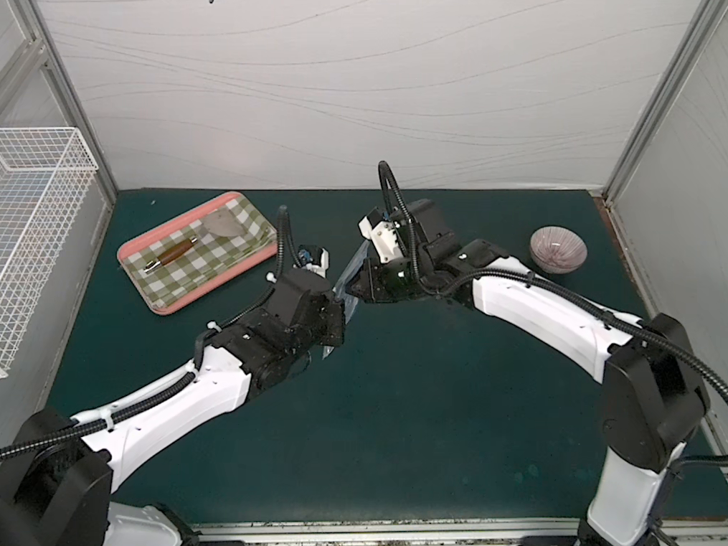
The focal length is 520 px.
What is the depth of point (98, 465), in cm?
42.9
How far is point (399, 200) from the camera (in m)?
0.683
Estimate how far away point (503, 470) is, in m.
0.839
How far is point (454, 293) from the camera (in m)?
0.646
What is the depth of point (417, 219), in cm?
68.4
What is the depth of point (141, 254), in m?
1.104
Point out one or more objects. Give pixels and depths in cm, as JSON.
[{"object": "striped ceramic bowl", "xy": [556, 250], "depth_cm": 111.6}, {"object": "wooden handled spatula", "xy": [221, 221], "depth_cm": 115.7}, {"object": "pink tray", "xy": [171, 265], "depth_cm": 109.3}, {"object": "green checkered cloth", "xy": [210, 245], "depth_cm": 113.2}]
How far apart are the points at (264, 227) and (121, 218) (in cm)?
33.9
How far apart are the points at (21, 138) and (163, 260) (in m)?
0.376
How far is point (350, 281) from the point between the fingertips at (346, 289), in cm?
2.7
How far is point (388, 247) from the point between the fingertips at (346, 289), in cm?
10.7
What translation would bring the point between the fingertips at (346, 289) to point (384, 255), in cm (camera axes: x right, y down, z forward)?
5.7, -5.8, -7.4
